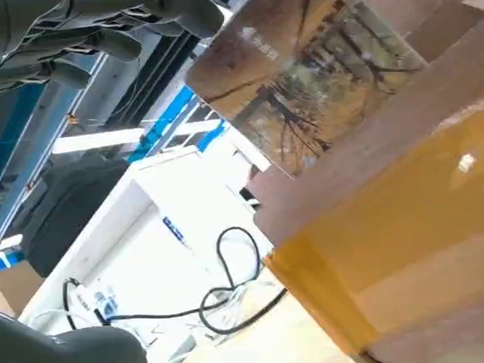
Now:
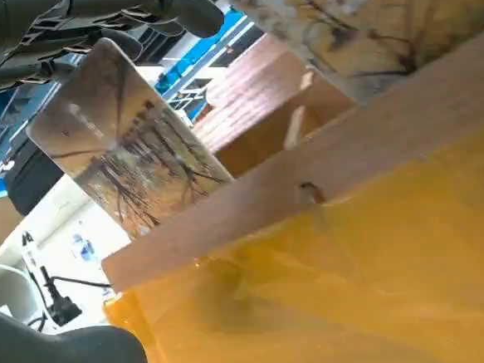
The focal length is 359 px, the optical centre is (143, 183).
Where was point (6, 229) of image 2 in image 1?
[23, 298]
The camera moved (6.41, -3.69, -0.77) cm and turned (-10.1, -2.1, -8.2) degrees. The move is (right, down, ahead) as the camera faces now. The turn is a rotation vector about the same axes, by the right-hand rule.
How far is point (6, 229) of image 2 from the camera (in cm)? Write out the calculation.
Match in image 1: (23, 298)
Lens distortion: small
Without the rotation = (23, 298) rotated by (10.1, 2.1, 8.2) degrees = (31, 214)
Parallax in x = 31 - 6 = 25 px
Pixels from centre = 31 - 143 = -112 px
Depth = (focal length * move right - pixels from centre * move ahead) / parallax = (359 * 6.41 - (-112) * (-0.77)) / 25 = (2301.19 - 86.24) / 25 = 2214.95 / 25 = 88.6 cm
